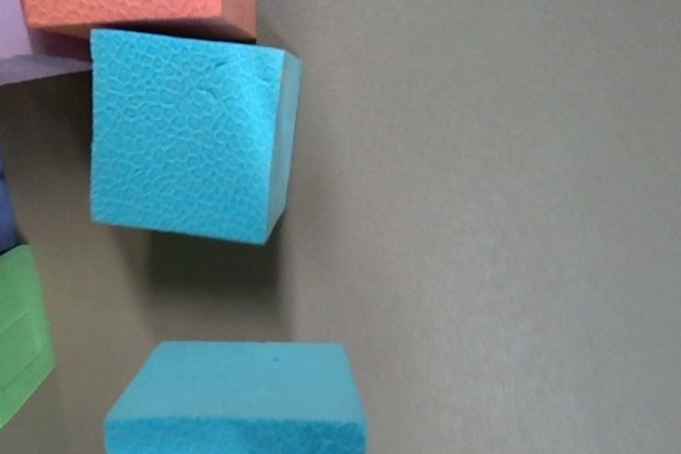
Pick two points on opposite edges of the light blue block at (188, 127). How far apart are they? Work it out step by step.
Physical span ≈ 5.8 cm
Endpoints: (177, 231), (198, 40)
Span in the image = √((198 - 177)² + (231 - 40)²) = 192 px
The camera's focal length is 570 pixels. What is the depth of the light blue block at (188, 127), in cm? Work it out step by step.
Depth = focal length × physical span / span in the image = 570 × 5.8 / 192 = 17.2 cm
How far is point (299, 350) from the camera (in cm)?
16.8
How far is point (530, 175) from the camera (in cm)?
22.4
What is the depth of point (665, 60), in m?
0.206
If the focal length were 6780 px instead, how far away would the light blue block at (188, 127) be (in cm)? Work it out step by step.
Depth = focal length × physical span / span in the image = 6780 × 5.8 / 192 = 204.8 cm
